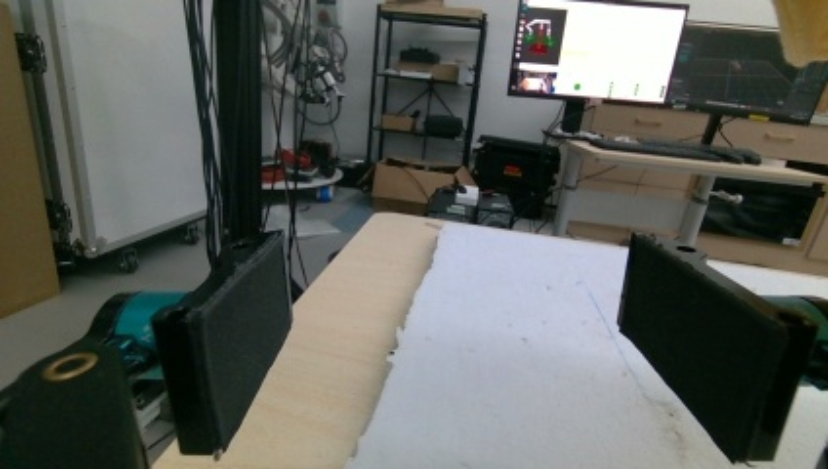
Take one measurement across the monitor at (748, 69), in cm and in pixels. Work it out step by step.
Physical span ~ 32.4 cm
Edges: (743, 116), (754, 29)
Span in the image = sqrt((754 - 743)**2 + (116 - 29)**2) = 88 px
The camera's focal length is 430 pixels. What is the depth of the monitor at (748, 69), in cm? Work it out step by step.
Depth = focal length * physical span / span in the image = 430 * 32.4 / 88 = 158.3 cm
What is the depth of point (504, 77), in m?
3.165
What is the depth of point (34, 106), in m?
1.337
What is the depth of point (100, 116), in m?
1.451
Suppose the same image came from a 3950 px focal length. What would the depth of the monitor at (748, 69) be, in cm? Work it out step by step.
Depth = focal length * physical span / span in the image = 3950 * 32.4 / 88 = 1454.3 cm
